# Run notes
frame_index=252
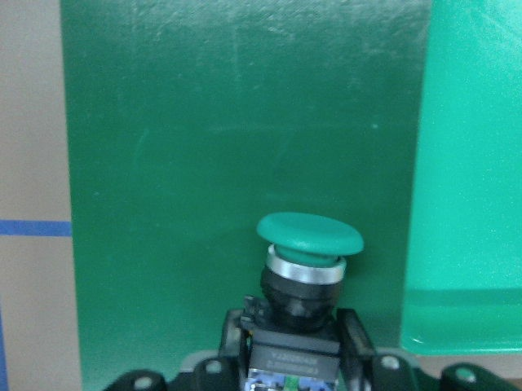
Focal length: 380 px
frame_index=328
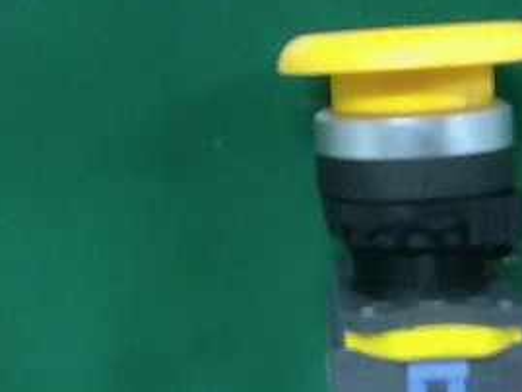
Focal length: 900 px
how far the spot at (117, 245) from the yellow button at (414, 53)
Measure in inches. about 2.3 inches
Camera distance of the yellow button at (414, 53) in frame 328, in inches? about 5.0 inches
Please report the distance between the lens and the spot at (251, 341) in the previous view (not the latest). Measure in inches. about 5.4 inches
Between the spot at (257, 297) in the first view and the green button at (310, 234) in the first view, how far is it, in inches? about 1.4 inches
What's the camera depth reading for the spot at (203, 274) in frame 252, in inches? about 6.6 inches
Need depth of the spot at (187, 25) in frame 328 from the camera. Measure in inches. about 5.7 inches
